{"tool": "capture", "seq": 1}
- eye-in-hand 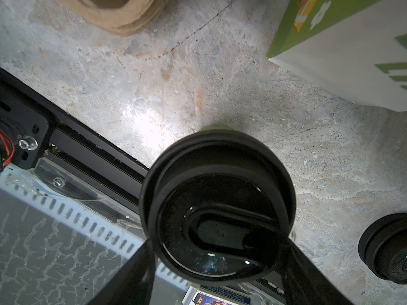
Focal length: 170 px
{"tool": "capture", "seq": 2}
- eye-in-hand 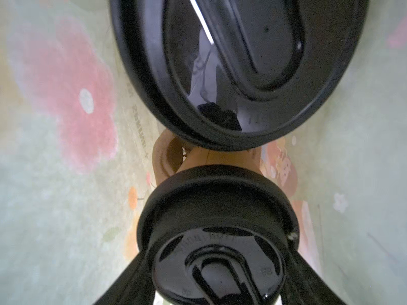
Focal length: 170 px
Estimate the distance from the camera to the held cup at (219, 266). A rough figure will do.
3 inches
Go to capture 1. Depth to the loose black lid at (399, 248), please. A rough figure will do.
7 inches
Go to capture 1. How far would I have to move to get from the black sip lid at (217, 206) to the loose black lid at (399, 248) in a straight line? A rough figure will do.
11 inches
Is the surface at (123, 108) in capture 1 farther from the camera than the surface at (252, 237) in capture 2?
yes
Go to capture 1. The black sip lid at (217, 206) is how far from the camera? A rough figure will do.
3 inches
